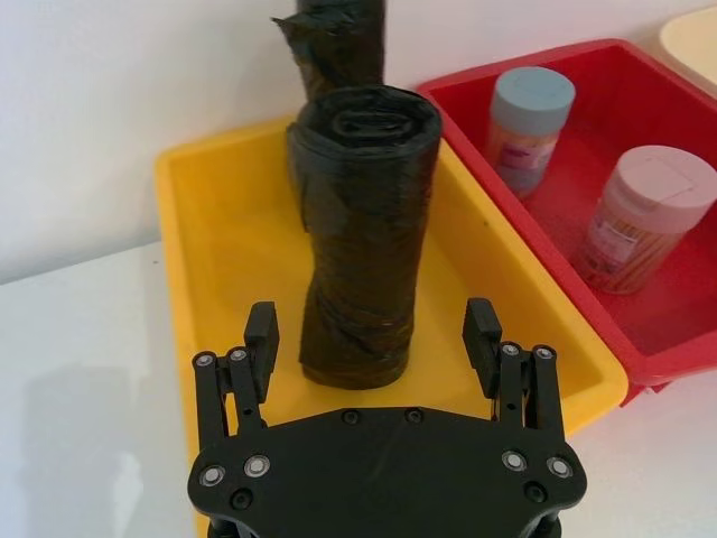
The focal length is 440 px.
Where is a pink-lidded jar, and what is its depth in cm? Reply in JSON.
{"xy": [661, 189], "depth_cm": 23.0}
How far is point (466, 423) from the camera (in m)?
0.110
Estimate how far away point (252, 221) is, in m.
0.343
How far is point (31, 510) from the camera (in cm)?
23.2
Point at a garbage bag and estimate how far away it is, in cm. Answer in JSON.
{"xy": [362, 142], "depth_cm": 13.8}
